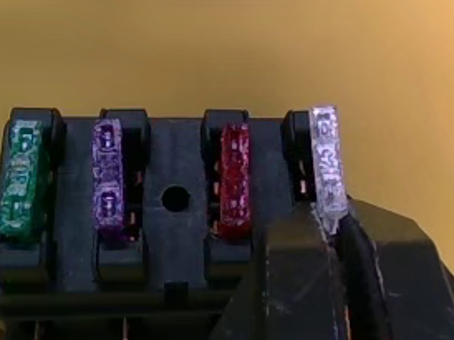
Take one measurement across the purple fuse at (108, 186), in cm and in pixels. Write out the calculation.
True size: about 2.1 cm
Opposite edges: (107, 120), (110, 242)
Size in pixels = sqrt((110 - 107)^2 + (242 - 120)^2) = 122 px
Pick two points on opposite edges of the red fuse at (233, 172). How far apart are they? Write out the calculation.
True size: about 2.0 cm
Opposite edges: (233, 125), (233, 239)
Size in pixels = 239 - 125 = 114 px
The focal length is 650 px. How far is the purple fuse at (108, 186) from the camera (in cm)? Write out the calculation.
Depth = focal length * true size / size in pixels = 650 * 2.1 / 122 = 11.2 cm
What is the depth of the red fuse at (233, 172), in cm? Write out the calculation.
Depth = focal length * true size / size in pixels = 650 * 2.0 / 114 = 11.4 cm
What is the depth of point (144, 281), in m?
0.106
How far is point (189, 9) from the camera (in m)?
0.158
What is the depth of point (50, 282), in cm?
10.5
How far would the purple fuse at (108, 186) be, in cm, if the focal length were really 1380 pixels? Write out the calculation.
Depth = focal length * true size / size in pixels = 1380 * 2.1 / 122 = 23.8 cm
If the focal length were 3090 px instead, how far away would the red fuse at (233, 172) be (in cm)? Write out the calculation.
Depth = focal length * true size / size in pixels = 3090 * 2.0 / 114 = 54.2 cm
